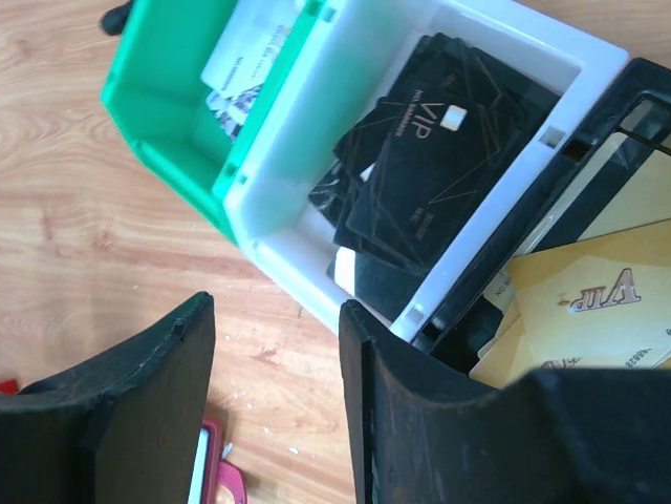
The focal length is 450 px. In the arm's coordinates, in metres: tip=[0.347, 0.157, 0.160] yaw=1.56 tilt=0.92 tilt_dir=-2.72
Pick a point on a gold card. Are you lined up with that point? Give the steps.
Gold card: pixel (635, 289)
Where the gripper would land if it went straight down: (386, 269)
Offset right in the picture ≈ 0.114 m
Offset up in the picture ≈ -0.005 m
Picture right, in the arm's axes = (cos(yaw), sin(yaw)) = (cos(1.56), sin(1.56)) = (0.011, 1.000)
Picture up, in the arm's axes = (-sin(yaw), cos(yaw)) = (-1.000, 0.011)
Move = offset right · picture right + offset up · picture up = 0.114 · (0.011, 1.000) + (-0.005) · (-1.000, 0.011) = (0.006, 0.114) m
Target = tip + move = (0.347, 0.157) + (0.006, 0.114) = (0.353, 0.271) m
Distance to move = √(0.006² + 0.114²) = 0.114 m
Lined up (within 0.02 m)? 0.114 ≥ 0.02, so no
